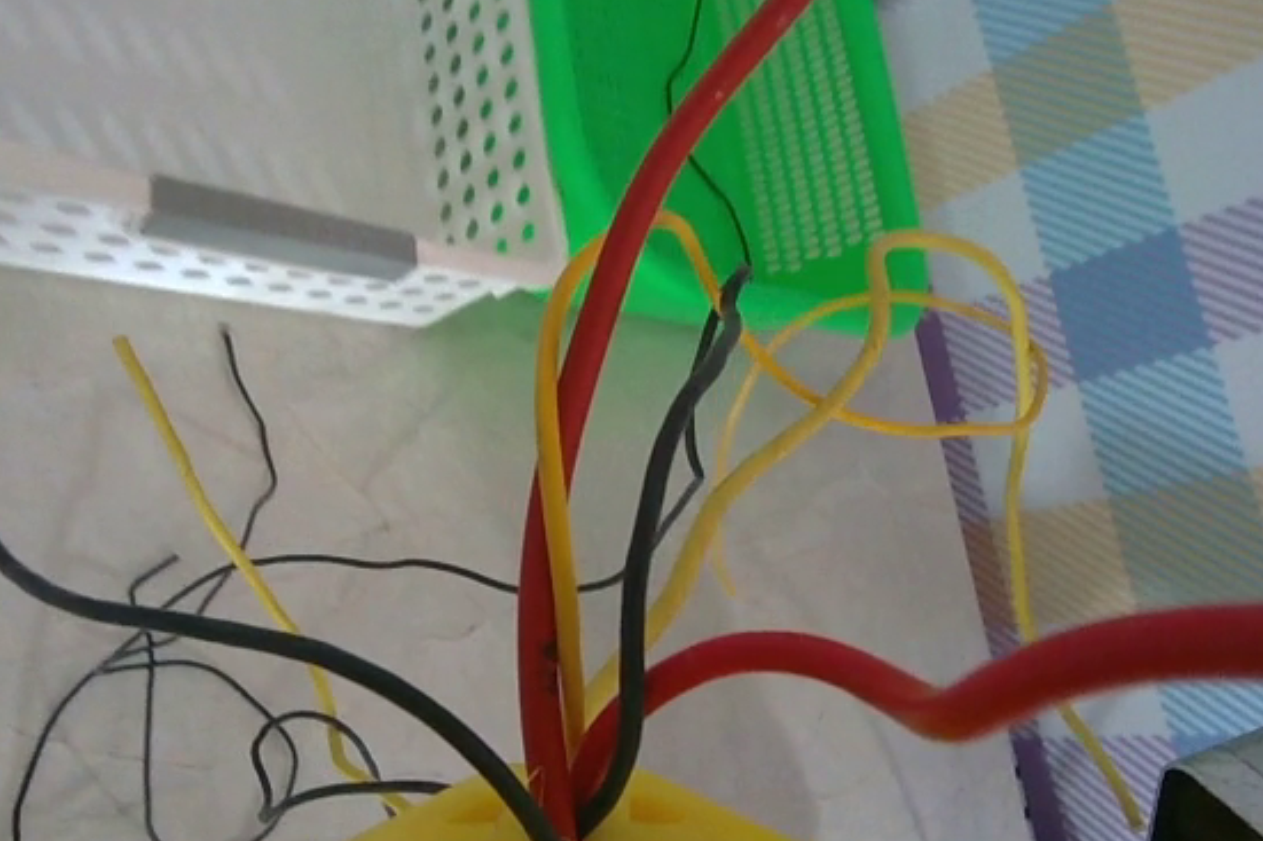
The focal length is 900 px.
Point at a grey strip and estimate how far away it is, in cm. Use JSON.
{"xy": [191, 214], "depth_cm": 23.2}
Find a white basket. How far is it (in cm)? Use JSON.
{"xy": [273, 115], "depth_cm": 34.9}
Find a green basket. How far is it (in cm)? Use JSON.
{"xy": [807, 156], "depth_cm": 51.9}
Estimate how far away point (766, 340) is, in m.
0.546
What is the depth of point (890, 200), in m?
0.489
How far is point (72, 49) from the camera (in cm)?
30.2
